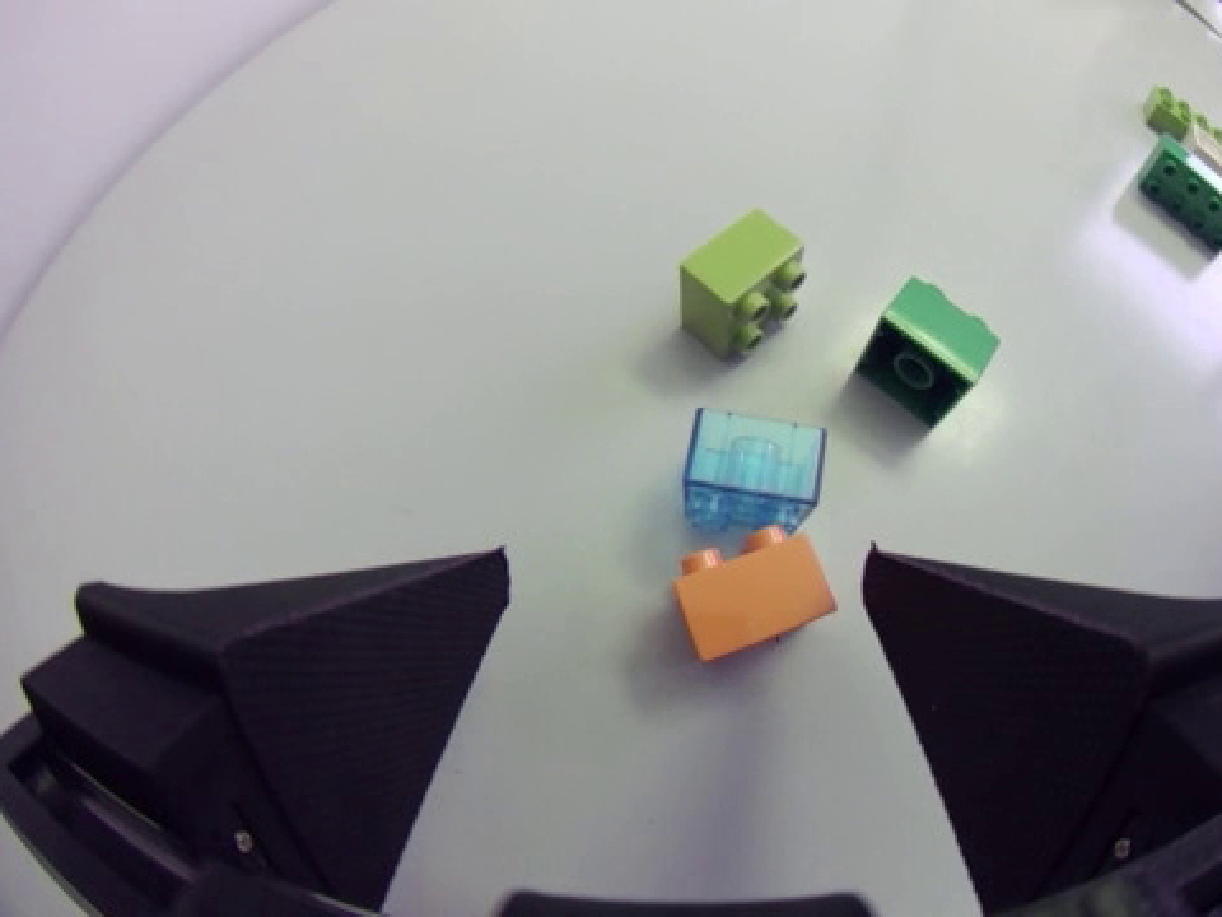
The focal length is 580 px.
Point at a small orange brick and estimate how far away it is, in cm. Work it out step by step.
Location: (754, 597)
Edges: (682, 614), (819, 564)
Size in pixels = sqrt((819 - 682)^2 + (614 - 564)^2) = 146 px
Physical size: about 3.1 cm
Depth = focal length * physical size / size in pixels = 580 * 3.1 / 146 = 12.3 cm
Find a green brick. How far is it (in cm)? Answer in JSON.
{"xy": [930, 347], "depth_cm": 14.0}
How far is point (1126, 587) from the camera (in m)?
0.141
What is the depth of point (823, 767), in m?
0.129
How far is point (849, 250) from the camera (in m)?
0.191
